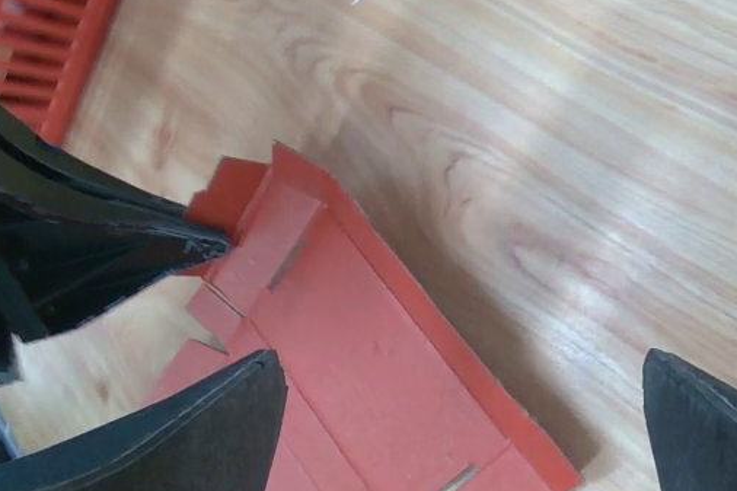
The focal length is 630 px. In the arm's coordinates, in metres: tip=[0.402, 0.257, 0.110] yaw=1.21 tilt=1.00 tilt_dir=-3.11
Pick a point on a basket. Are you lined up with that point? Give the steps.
Basket: pixel (12, 2)
Going straight down, the gripper lands at: (582, 342)
Error right in the picture ≈ -0.306 m
Error up in the picture ≈ 0.182 m
Picture right, in the arm's axes = (cos(yaw), sin(yaw)) = (cos(1.21), sin(1.21)) = (0.353, 0.936)
Picture up, in the arm's axes = (-sin(yaw), cos(yaw)) = (-0.936, 0.353)
Move = error right × picture right + error up × picture up = -0.306 × (0.353, 0.936) + 0.182 × (-0.936, 0.353) = (-0.278, -0.222) m
Goal = tip + move = (0.402, 0.257) + (-0.278, -0.222) = (0.124, 0.035) m
Length of the move = √((-0.278)² + (-0.222)²) = 0.356 m
Lined up (within 0.02 m)? 0.356 ≥ 0.02, so no
